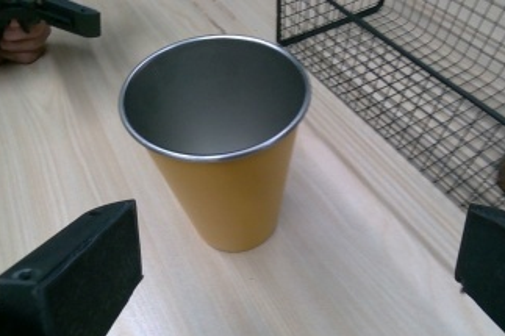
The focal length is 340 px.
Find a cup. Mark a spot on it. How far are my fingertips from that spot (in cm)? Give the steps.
Where the fingertips would meet: pixel (290, 207), depth ≈ 11.2 cm
Cup: pixel (214, 97), depth ≈ 20.1 cm
Ahead = object depth - fingertip depth = 20.1 - 11.2 = 8.9 cm
Right of the fingertips ≈ -3.8 cm
Down from the fingertips ≈ -6.0 cm
Straight-line distance = sqrt(ahead^2 + right^2 + down^2) = sqrt(8.9^2 + (-3.8)^2 + (-6.0)^2) = 11.4 cm
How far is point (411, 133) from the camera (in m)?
0.287
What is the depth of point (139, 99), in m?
0.166
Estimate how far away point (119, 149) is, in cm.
28.2
